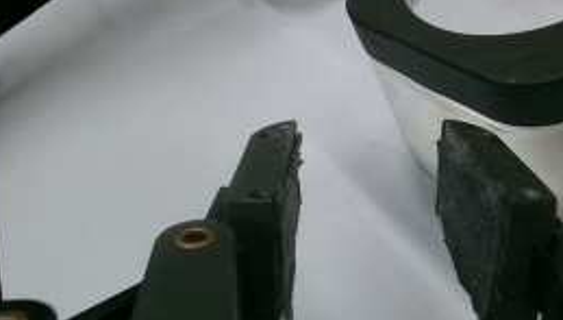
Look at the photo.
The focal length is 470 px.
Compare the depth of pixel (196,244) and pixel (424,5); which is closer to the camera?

Pixel (196,244) is nearer the lens.

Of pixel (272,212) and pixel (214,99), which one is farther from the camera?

Pixel (214,99) is farther.

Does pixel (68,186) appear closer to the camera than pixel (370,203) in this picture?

Nope

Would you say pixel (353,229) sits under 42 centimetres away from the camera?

Yep

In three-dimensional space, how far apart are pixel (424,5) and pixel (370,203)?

Straight line: 7.9 centimetres.

